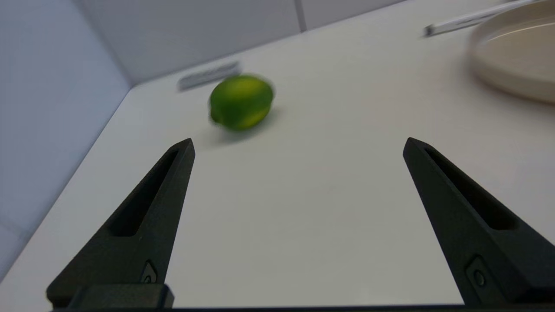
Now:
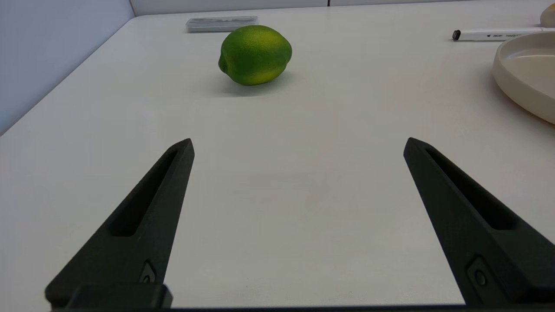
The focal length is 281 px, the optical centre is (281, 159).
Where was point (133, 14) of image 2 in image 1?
[130, 84]
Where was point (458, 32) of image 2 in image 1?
[429, 27]
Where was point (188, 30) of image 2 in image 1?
[180, 89]
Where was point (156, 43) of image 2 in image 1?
[154, 108]
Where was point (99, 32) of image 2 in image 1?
[103, 111]
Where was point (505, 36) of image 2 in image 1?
[479, 18]
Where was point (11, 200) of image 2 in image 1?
hidden
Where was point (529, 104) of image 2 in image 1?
[511, 86]
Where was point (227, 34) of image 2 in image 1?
[213, 86]
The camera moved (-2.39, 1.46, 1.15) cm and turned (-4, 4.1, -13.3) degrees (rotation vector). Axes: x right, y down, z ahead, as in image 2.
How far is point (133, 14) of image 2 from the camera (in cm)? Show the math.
In image 1: (130, 84)
Lens distortion: small
Corrected for the turn = (130, 84) rotated by (4, -4.1, 13.3) degrees = (124, 21)
Shift in x = 124 − 133 = -9 px, too small to triangulate
Estimated depth ≈ 59.5 cm
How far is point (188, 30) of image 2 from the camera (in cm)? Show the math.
In image 1: (180, 89)
Lens distortion: small
Corrected for the turn = (180, 89) rotated by (4, -4.1, 13.3) degrees = (177, 41)
Shift in x = 177 − 188 = -11 px
Pixels from centre = 177 − 281 = -104 px
Depth = (focal length × move right − pixels from centre × move ahead) / shift = (281 × (-2.39) − (-104) × 1.15) / (-11) = (-671.59 − (-119.6)) / (-11) = -551.99 / (-11) = 50.2 cm
